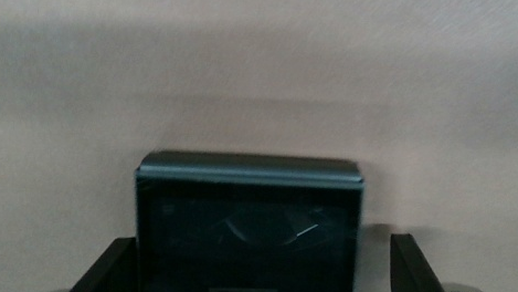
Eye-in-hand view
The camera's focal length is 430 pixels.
Sideways, where's the phone @ (249, 264) compared to the fingertips? Tell me briefly. -> 0.3 centimetres left, roughly.
